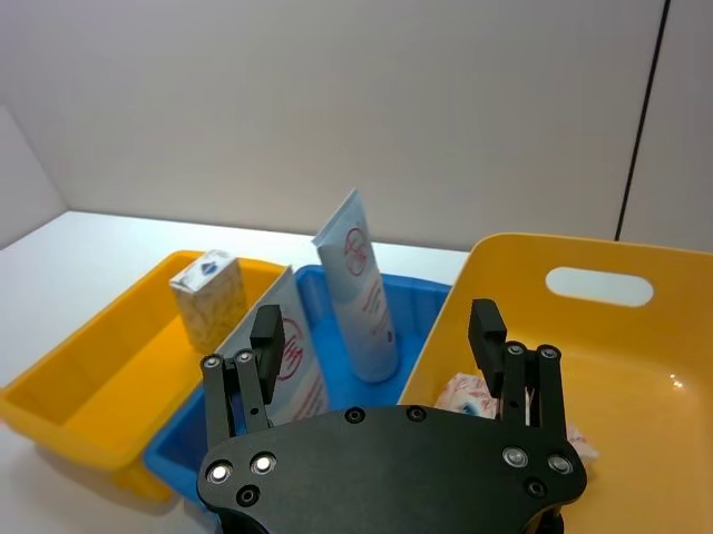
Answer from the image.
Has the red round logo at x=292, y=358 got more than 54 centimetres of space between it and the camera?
No
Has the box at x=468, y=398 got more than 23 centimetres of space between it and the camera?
Yes
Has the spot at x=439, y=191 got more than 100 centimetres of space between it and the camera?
No
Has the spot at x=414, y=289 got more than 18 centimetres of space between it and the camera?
Yes
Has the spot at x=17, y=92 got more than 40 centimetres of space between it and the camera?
Yes
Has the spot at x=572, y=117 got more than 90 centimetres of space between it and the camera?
No
